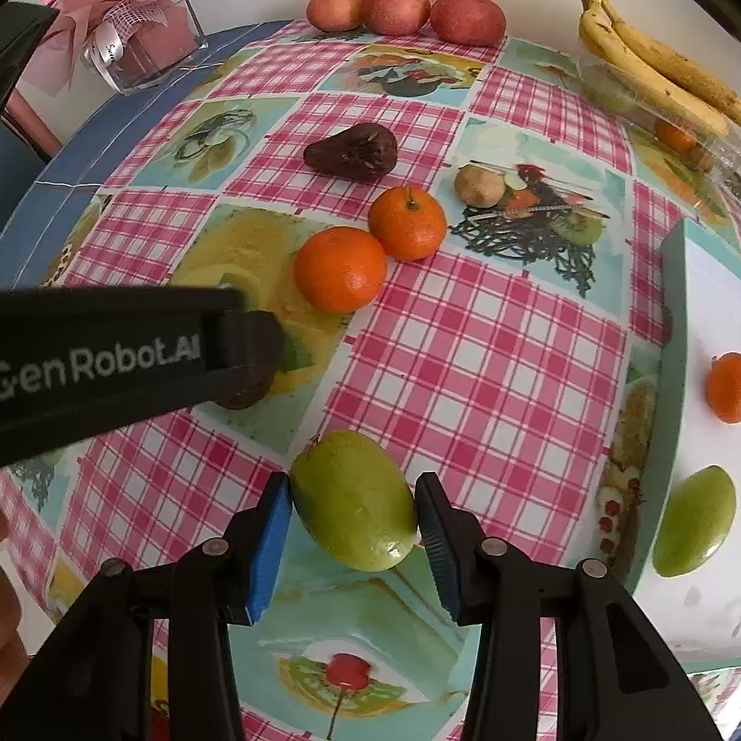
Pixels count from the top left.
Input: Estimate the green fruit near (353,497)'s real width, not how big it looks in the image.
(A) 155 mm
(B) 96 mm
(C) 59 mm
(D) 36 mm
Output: D
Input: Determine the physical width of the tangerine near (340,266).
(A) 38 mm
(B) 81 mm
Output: A
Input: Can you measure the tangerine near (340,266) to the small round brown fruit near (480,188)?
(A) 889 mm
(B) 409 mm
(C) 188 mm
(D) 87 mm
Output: D
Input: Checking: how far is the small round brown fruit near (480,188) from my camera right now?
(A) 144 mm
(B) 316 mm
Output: A
